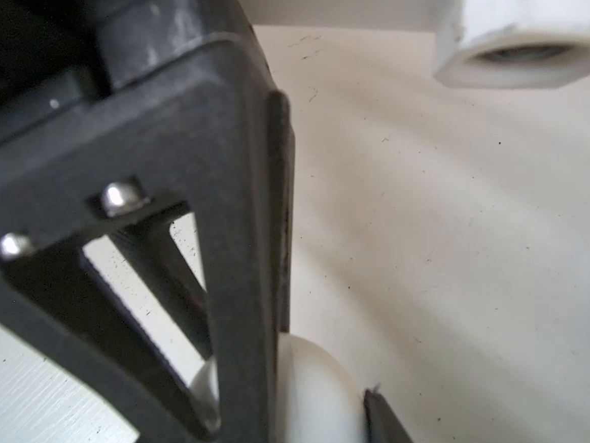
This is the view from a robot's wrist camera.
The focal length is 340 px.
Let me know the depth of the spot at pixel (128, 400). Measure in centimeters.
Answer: 6.6 centimeters
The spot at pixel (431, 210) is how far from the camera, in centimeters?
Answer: 27.2 centimeters
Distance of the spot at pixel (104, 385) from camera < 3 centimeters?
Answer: no
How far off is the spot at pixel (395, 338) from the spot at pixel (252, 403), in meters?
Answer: 0.183 meters
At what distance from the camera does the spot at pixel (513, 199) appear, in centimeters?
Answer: 27.4 centimeters
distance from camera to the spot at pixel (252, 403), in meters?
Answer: 0.067 meters
